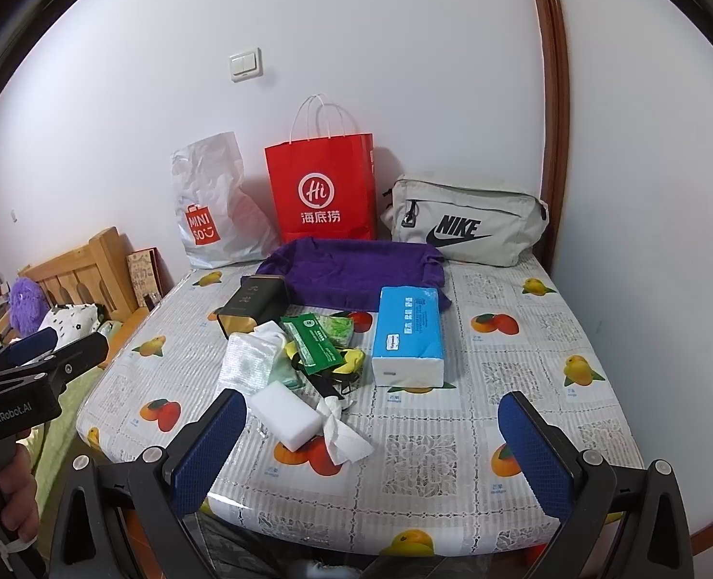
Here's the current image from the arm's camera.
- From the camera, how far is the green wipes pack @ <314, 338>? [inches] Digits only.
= 16.2
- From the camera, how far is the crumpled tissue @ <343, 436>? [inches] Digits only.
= 11.9
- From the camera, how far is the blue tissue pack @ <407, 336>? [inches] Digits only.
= 14.4
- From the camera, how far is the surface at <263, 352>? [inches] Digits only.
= 15.0
